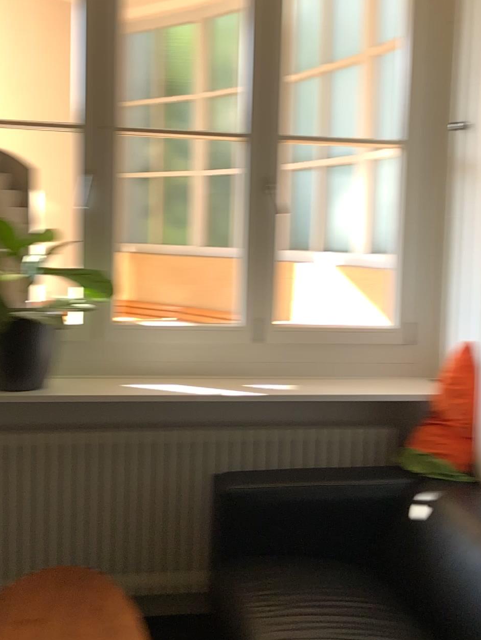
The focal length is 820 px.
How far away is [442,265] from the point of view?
3.18 meters

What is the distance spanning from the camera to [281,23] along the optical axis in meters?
3.06

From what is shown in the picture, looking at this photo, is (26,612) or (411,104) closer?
(26,612)

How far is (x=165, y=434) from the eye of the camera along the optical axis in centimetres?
304

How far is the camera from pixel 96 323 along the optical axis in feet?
10.0

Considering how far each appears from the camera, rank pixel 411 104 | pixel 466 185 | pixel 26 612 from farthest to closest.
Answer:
pixel 411 104 → pixel 466 185 → pixel 26 612

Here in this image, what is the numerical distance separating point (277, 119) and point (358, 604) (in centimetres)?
174

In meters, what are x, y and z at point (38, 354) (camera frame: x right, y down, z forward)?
(-0.67, 0.11, 2.74)

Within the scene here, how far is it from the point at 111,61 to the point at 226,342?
1140 mm

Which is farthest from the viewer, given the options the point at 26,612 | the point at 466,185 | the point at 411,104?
the point at 411,104

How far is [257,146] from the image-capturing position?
121 inches

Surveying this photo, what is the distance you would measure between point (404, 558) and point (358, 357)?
918 millimetres

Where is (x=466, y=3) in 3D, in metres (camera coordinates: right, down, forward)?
(0.83, -1.17, 2.98)

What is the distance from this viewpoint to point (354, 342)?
328 centimetres

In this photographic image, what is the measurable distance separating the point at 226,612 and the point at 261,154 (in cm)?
162

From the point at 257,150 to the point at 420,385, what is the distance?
1081 mm

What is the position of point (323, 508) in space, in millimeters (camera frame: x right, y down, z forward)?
(268, 607, 2656)

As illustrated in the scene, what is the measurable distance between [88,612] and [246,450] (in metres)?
0.96

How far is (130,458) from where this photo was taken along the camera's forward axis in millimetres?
3021

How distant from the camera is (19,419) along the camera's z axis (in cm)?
296

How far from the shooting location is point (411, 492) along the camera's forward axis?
2688 millimetres
